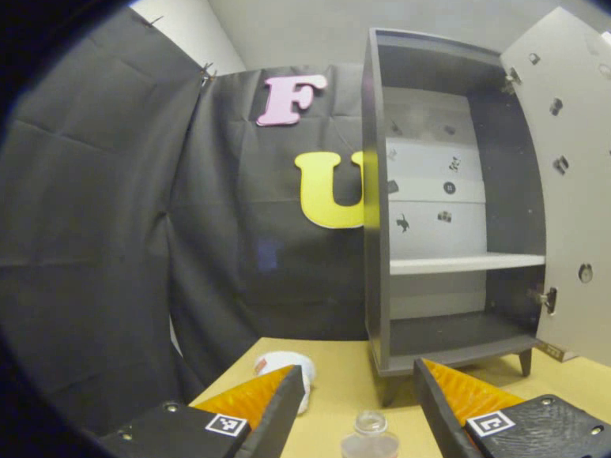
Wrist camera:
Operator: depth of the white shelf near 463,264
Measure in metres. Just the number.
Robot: 0.367
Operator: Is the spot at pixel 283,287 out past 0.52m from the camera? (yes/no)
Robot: yes
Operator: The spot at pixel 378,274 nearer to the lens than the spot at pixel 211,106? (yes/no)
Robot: yes
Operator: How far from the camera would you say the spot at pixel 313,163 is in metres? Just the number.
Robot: 0.902
